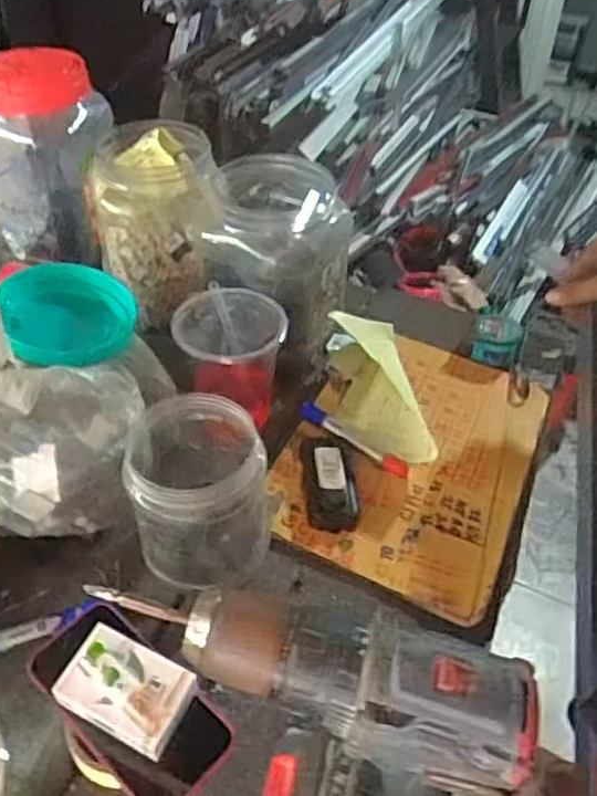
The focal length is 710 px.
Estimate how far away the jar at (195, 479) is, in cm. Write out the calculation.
Edges: (195, 392), (195, 590)
Physical size across the view ≈ 17.6 cm
Size in pixels = 590 - 392 = 198 px
Depth = focal length · physical size / size in pixels = 710 · 17.6 / 198 = 63.1 cm
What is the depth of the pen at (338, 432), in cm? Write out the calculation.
Edges: (302, 408), (408, 473)
Physical size across the view ≈ 13.4 cm
Size in pixels = √((408 - 302)² + (473 - 408)²) = 124 px
Depth = focal length · physical size / size in pixels = 710 · 13.4 / 124 = 76.7 cm
